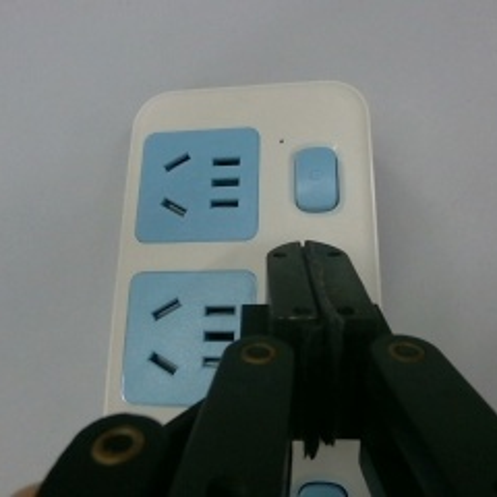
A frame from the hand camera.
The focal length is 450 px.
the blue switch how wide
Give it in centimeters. 1.2 cm
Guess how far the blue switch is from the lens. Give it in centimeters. 12.1 cm
